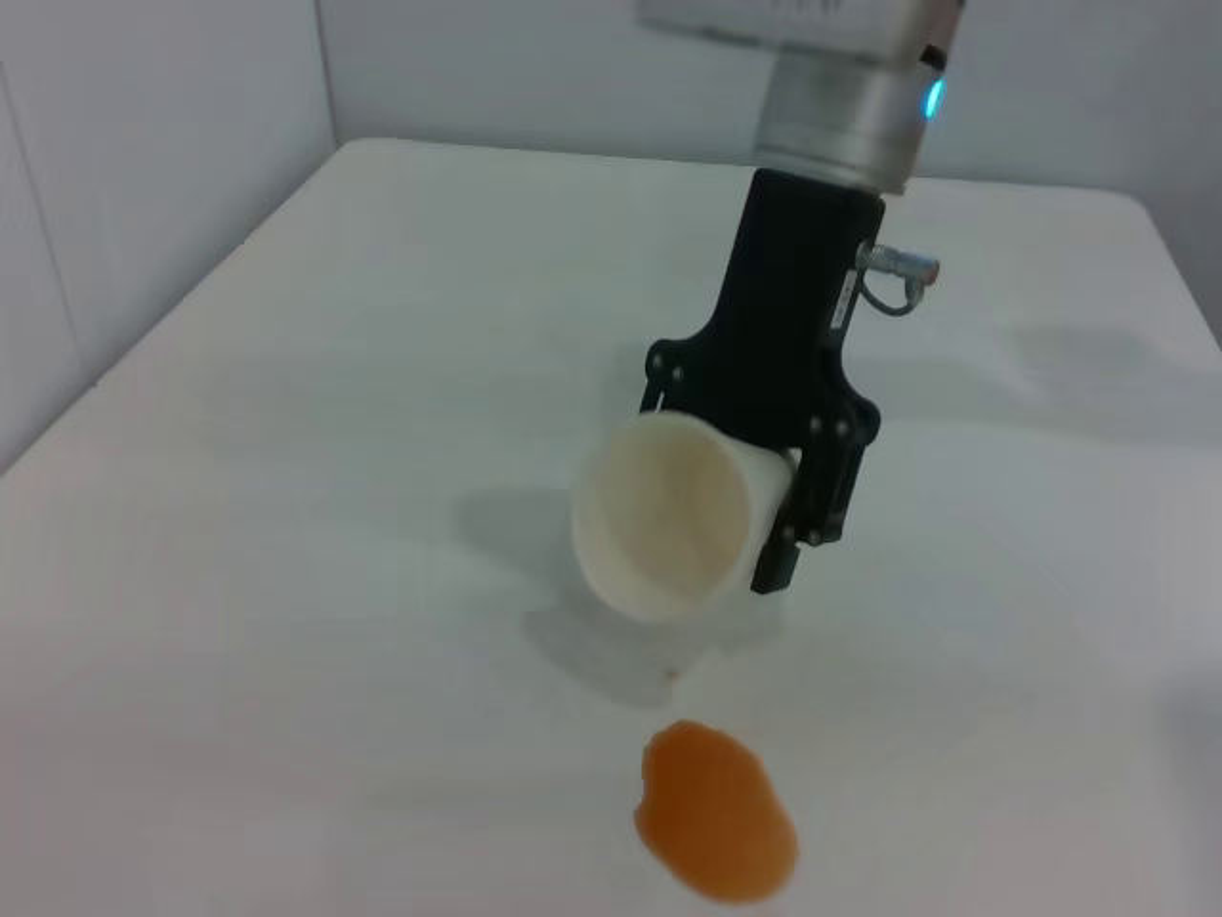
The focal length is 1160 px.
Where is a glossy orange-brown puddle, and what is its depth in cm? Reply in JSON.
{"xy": [715, 822], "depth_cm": 38.7}
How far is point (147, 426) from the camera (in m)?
0.568
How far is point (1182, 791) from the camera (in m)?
0.403
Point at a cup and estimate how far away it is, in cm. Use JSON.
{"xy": [676, 501], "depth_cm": 41.3}
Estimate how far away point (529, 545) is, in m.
0.502
